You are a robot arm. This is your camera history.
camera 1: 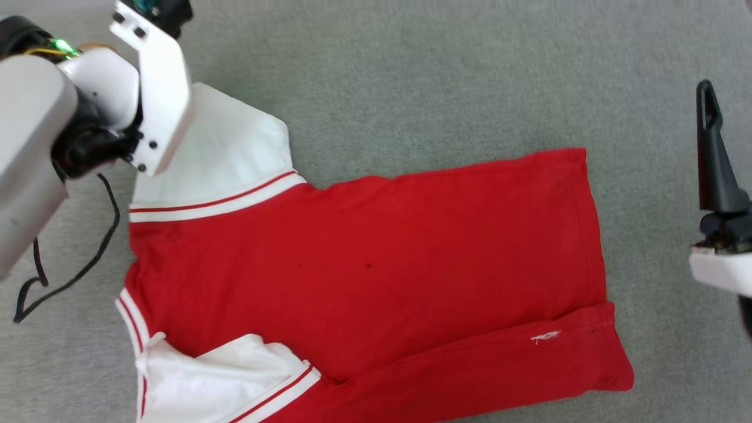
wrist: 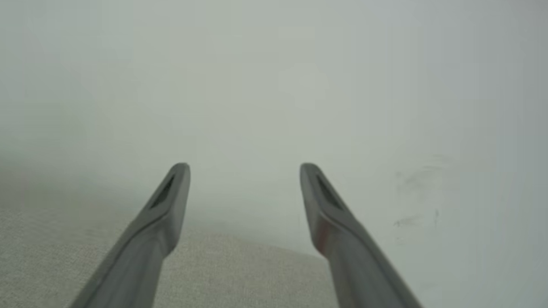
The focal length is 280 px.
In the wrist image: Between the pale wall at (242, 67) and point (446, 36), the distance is 323 millimeters.
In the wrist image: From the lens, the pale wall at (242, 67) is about 468 millimeters away.
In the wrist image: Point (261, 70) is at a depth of 469 millimeters.
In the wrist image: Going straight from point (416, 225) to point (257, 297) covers 396 millimeters.
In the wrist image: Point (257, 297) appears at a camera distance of 315 millimeters.
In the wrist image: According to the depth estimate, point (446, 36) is 458 millimeters from the camera.
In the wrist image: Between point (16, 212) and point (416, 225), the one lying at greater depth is point (416, 225).
